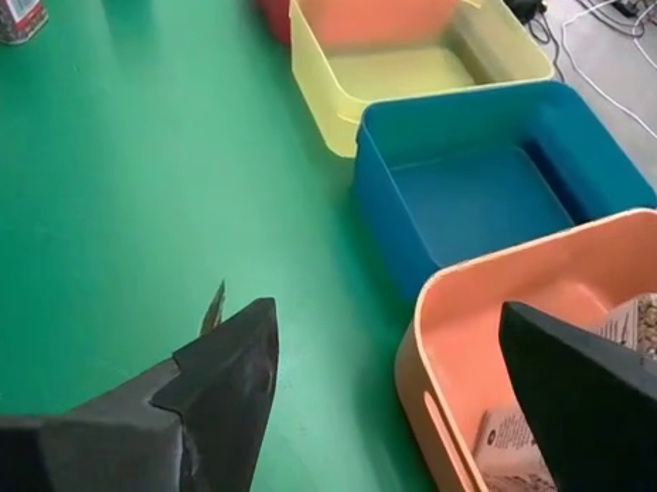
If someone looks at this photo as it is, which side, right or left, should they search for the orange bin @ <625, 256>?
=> Right.
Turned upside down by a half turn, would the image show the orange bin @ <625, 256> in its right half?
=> No.
